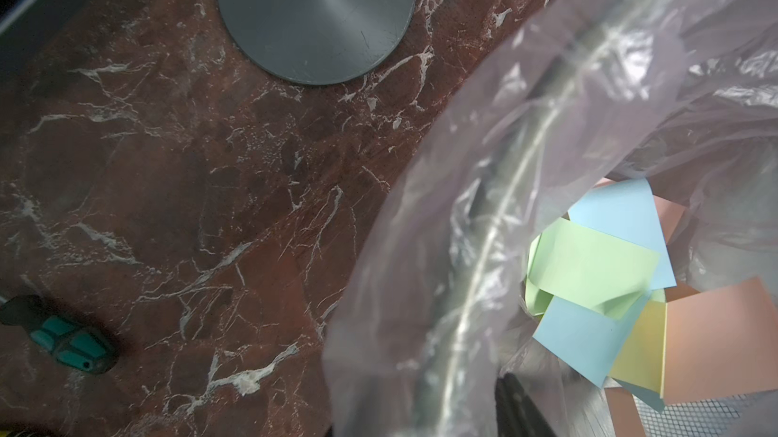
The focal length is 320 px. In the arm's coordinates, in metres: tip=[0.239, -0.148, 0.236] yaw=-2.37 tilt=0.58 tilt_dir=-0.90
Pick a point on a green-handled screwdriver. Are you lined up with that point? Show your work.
Green-handled screwdriver: pixel (61, 342)
Spot straight below the gripper: (422, 286)
Offset right in the picture: about -0.309 m
Offset up in the picture: about -0.037 m
Picture right, in the arm's axes = (cos(yaw), sin(yaw)) = (cos(-2.37), sin(-2.37)) = (-0.717, -0.697)
Picture up, in the arm's axes = (-sin(yaw), cos(yaw)) = (0.697, -0.717)
Move = offset right * picture right + offset up * picture up = -0.309 * (-0.717, -0.697) + (-0.037) * (0.697, -0.717) = (0.196, 0.242) m
New position = tip + move = (0.239, -0.148) + (0.196, 0.242) = (0.435, 0.094) m
Length of the move = sqrt(0.196^2 + 0.242^2) = 0.311 m
Lined up (within 0.02 m)? 0.311 >= 0.02, so no
